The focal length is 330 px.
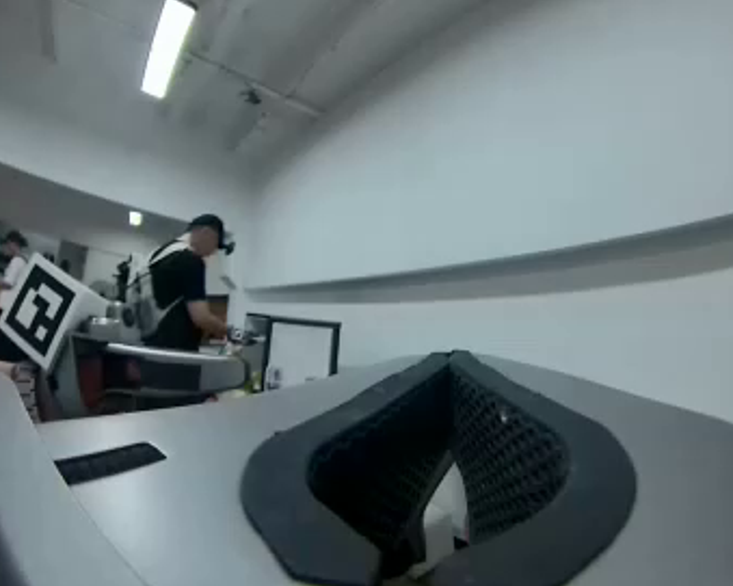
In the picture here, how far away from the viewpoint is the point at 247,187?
3.90m

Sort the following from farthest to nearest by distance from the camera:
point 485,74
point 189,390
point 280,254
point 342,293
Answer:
point 280,254 → point 342,293 → point 485,74 → point 189,390

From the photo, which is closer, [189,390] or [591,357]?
[189,390]

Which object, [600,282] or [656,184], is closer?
[656,184]

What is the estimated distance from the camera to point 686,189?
705 mm

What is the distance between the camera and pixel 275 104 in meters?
2.74

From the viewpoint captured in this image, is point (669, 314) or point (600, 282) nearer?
point (669, 314)

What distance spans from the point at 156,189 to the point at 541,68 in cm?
383.7

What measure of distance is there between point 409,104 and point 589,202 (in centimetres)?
136.2

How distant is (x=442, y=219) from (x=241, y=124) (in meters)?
2.91

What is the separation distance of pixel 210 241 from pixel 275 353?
0.68m

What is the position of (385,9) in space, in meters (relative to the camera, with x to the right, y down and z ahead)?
(0.034, -1.777, 1.590)

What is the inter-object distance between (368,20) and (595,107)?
5.354ft

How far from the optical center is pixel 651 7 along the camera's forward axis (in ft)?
2.18

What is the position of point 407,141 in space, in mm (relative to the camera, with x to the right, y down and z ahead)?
(226, -907, 1824)

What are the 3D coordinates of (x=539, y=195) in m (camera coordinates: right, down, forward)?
(0.693, -0.370, 1.150)

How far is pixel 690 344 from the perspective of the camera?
81.7 cm

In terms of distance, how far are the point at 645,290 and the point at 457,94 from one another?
1.39m

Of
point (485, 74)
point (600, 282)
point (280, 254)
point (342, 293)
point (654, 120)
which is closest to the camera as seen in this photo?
point (654, 120)

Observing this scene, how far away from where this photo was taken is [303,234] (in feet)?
9.04

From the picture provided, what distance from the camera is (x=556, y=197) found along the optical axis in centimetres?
108.9

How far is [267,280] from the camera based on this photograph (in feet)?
10.73

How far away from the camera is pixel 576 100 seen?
39.20 inches
